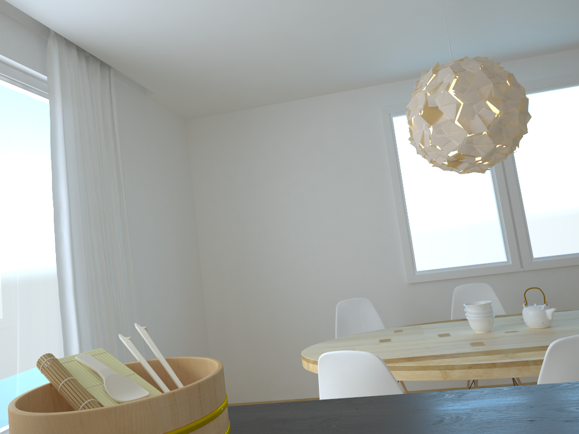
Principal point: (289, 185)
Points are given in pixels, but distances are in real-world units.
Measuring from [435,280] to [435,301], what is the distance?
18 cm

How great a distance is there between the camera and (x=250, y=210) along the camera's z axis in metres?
4.72

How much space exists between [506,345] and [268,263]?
2.57 m

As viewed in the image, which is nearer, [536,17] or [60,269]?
[60,269]

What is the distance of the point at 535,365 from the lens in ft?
6.76

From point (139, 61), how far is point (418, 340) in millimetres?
2522

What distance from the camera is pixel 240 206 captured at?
4746 millimetres

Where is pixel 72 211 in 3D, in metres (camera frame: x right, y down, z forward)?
(-1.24, 0.15, 2.85)

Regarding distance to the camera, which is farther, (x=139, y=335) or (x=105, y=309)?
(x=139, y=335)

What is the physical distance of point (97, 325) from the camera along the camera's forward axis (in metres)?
2.83

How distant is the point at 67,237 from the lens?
9.04ft

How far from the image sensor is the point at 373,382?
182 cm

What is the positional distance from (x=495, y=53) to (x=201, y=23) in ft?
8.32

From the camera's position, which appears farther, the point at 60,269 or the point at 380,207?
the point at 380,207

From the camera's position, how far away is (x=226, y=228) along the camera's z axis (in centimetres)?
475

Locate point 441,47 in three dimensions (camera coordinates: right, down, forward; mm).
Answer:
(1172, -1068, 3863)

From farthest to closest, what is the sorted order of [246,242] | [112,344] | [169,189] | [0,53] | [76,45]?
1. [246,242]
2. [169,189]
3. [76,45]
4. [112,344]
5. [0,53]

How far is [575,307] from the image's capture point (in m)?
4.08

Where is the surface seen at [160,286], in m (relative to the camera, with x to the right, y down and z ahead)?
(-1.00, 0.79, 3.90)

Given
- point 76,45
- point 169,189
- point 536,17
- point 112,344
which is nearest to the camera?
point 112,344

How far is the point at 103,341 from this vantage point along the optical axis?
2.87 meters

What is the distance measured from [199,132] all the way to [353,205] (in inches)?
65.5

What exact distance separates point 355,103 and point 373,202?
94cm
